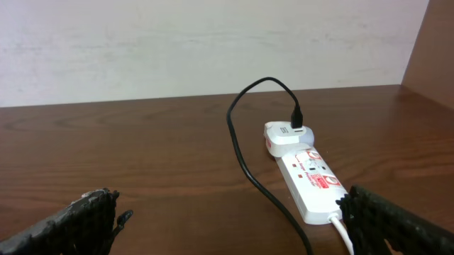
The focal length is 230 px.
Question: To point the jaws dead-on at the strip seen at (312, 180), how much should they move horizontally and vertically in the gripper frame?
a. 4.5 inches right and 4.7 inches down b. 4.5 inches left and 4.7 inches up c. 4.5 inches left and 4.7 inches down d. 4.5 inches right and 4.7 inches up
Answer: a

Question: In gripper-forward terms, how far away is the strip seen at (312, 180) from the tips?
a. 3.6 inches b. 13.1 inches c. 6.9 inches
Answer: c

